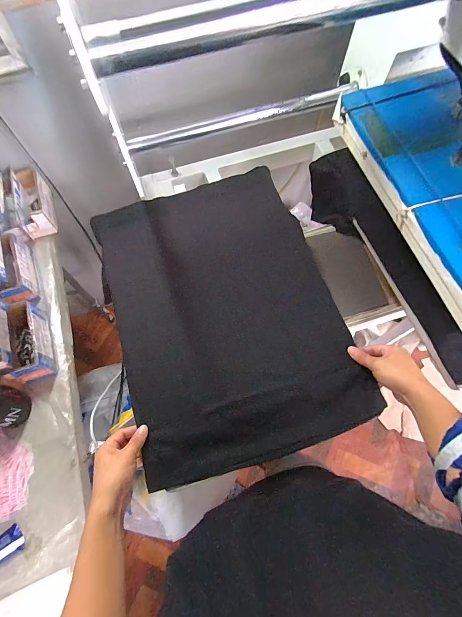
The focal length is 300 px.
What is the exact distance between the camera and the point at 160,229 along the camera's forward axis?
2.201 ft

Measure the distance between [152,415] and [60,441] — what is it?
0.925ft

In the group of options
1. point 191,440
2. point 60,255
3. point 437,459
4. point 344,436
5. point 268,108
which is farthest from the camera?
point 344,436

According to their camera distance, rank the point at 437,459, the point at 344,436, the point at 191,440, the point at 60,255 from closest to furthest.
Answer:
the point at 437,459 < the point at 191,440 < the point at 60,255 < the point at 344,436

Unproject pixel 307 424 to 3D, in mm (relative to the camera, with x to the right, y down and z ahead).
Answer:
(146, 227, 562)

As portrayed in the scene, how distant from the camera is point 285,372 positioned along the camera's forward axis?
23.33 inches

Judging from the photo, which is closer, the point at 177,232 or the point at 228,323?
the point at 228,323

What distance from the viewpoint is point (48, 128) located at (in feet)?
2.583

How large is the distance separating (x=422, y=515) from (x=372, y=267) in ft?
3.612

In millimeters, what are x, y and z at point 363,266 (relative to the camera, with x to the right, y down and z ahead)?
(337, -100, 783)

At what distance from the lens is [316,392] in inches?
22.80

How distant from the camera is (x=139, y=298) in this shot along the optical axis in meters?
0.608

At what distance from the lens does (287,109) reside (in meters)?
0.782

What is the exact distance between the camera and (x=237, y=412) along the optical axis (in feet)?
1.829

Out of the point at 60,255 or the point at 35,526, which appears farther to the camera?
the point at 60,255

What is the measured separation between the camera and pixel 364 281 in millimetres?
784

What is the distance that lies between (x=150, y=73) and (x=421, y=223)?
0.737 metres

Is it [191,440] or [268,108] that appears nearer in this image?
[191,440]

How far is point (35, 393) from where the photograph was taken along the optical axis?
26.00 inches

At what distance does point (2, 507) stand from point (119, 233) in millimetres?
621

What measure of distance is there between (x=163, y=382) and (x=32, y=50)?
748mm

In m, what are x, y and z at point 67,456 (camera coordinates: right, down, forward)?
(-0.350, 0.320, 0.610)

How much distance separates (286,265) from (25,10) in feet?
2.298
